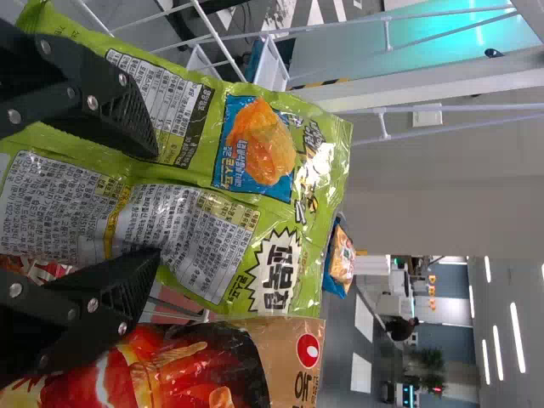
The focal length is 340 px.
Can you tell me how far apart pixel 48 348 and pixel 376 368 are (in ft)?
24.679

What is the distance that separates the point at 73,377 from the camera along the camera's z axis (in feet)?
0.418

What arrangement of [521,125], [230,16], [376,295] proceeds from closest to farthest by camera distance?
1. [521,125]
2. [230,16]
3. [376,295]

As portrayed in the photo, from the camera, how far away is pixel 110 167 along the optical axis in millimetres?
171

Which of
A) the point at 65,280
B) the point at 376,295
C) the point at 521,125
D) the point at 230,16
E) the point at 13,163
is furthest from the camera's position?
the point at 376,295

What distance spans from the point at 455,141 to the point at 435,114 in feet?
0.496

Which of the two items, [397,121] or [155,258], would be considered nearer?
[155,258]

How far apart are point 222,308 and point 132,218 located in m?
0.067

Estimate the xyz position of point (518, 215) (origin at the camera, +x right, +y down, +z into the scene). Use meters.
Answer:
(0.996, 0.056, 1.364)

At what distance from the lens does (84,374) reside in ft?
0.420

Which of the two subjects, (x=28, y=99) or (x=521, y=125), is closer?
(x=28, y=99)

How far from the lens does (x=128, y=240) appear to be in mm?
165

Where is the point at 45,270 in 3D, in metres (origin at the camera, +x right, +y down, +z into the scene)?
(-0.152, 0.046, 0.220)

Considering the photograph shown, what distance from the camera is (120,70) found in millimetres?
136

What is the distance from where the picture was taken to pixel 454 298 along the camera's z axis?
26.499 ft

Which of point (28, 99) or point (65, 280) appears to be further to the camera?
point (65, 280)

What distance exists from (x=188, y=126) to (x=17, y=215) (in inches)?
3.63

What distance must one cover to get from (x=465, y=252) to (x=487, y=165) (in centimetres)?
66.8

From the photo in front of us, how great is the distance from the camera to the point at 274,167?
0.179 meters

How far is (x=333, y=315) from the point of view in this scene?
4.312 meters

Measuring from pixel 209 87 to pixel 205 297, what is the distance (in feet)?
0.373

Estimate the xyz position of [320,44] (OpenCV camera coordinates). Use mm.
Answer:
(258, -921, 1946)

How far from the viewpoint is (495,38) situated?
4.878 feet
